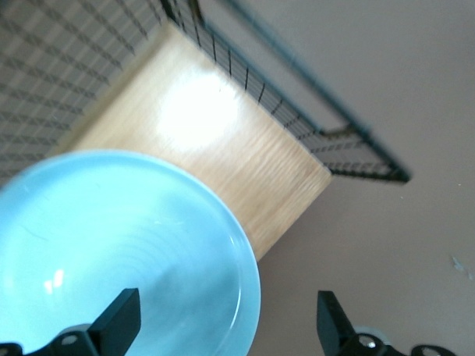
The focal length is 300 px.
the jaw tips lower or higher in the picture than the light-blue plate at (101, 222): Lower.
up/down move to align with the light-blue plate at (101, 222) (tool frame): Up 3.2 cm.
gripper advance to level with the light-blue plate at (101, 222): 4.4 cm.
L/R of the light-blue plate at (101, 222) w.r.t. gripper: Left.
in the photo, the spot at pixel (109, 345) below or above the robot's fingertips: Below.
